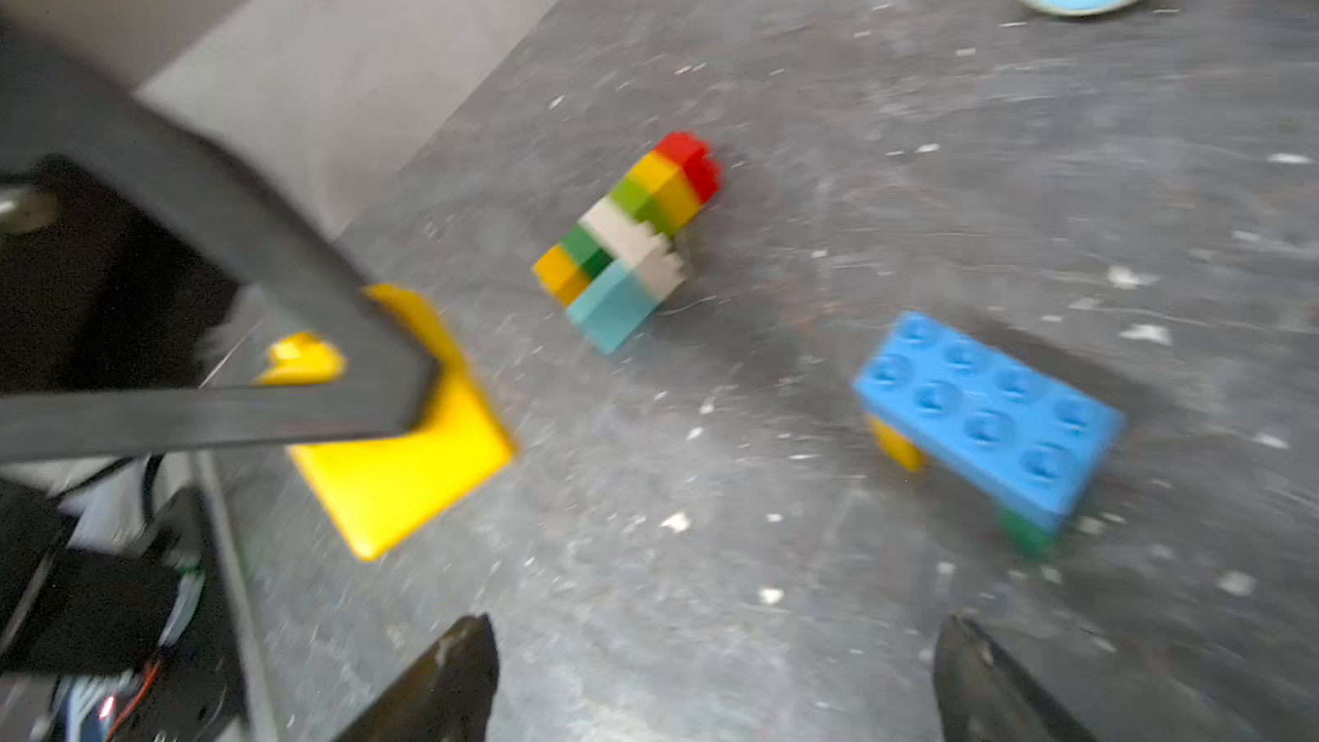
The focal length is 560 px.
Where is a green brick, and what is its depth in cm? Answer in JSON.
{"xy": [632, 198], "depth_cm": 31.6}
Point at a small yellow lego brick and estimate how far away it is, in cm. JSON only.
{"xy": [561, 277], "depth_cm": 30.8}
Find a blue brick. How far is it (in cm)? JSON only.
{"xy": [995, 418], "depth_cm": 15.4}
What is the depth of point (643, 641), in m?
0.224
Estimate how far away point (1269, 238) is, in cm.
20.6
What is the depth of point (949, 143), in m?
0.287
